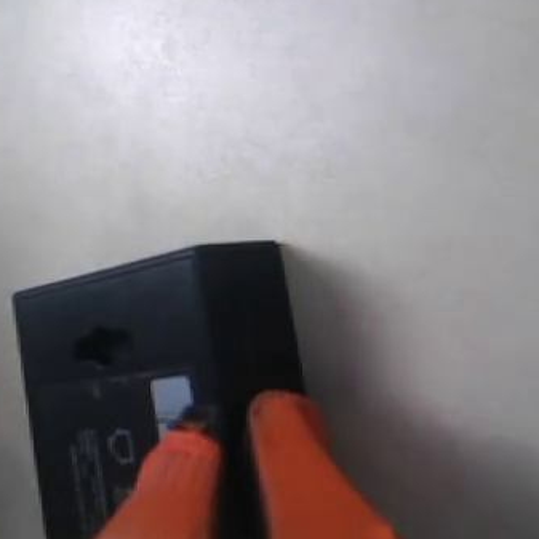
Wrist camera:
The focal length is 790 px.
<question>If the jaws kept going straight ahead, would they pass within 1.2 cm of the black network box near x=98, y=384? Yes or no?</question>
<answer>No</answer>
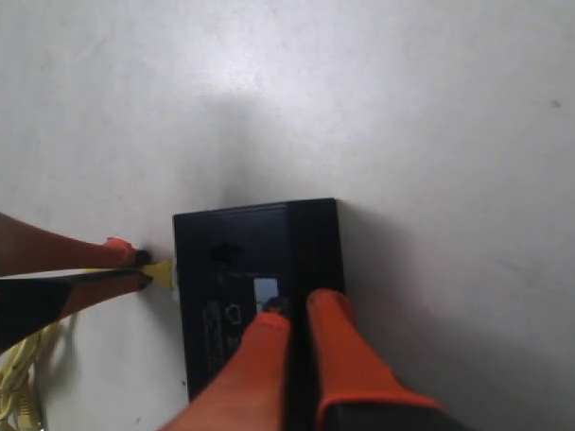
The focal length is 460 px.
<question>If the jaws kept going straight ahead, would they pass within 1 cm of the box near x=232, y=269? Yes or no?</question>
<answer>No</answer>
